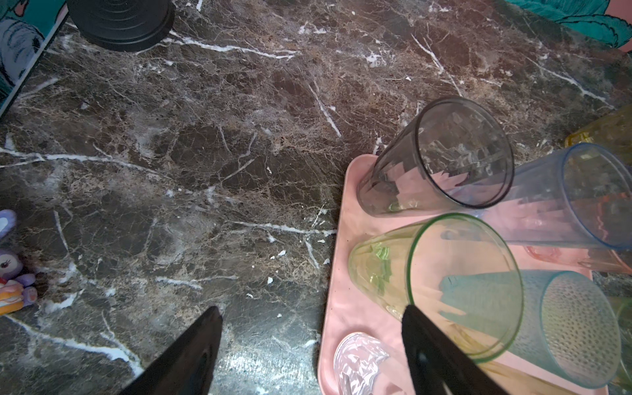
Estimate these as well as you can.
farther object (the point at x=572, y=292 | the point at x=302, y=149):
the point at x=302, y=149
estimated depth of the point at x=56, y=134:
24.6 centimeters
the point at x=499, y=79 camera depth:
39.3 centimeters
